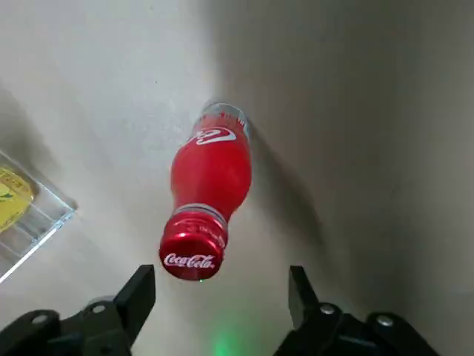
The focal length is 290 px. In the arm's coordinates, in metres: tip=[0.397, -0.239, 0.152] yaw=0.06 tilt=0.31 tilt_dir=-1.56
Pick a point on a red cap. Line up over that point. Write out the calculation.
Red cap: at (195, 233)
Where the gripper would land: (235, 166)
Offset right in the image ≈ -0.008 m
Offset up in the image ≈ 0.044 m (measured in the arm's xy plane; from this camera angle, the point appears below the landing spot)
Image right, in the arm's axes = (cos(yaw), sin(yaw)) = (cos(0.06), sin(0.06)) = (0.998, 0.060)
Image up, in the arm's axes = (-sin(yaw), cos(yaw)) = (-0.060, 0.998)
Move = offset right × image right + offset up × image up = -0.008 × (0.998, 0.060) + 0.044 × (-0.060, 0.998) = (-0.011, 0.043) m
Goal = tip + move = (0.397, -0.239) + (-0.011, 0.043) = (0.386, -0.196) m
Distance to move = √((-0.011)² + 0.043²) = 0.044 m
Lined up already (within 0.02 m)? 0.044 ≥ 0.02, so no
